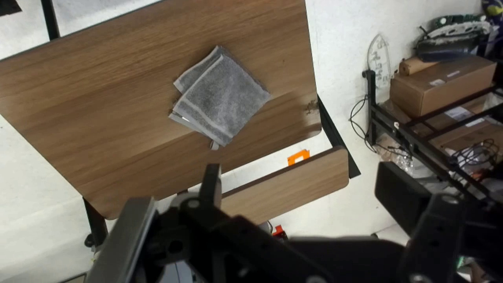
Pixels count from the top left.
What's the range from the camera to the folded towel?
About 25.2in.
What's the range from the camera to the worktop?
About 22.9in.
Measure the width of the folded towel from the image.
About 7.3in.
